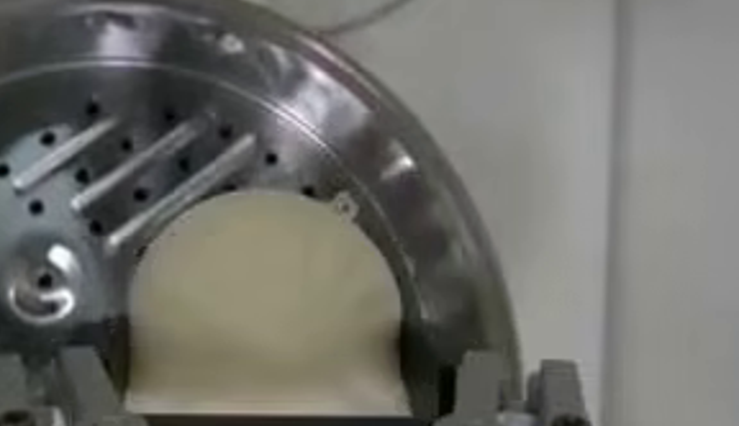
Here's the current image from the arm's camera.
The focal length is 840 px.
How far off is pixel (504, 345) from whoever took this picture? Answer in a sentence.
Answer:
Pixel (504, 345) has a depth from the camera of 0.318 metres.
What distance is pixel (263, 16) from the camera at? Answer in a sentence.
Answer:
From where the picture was taken, pixel (263, 16) is about 0.327 metres away.
When you look at this photo, can you tell me which of the two, pixel (637, 106) or pixel (278, 291), is positioned farther away from the camera that took it? Answer in a sentence.
Answer:
Comparing how far pixel (637, 106) and pixel (278, 291) are from the camera, the farther is pixel (637, 106).
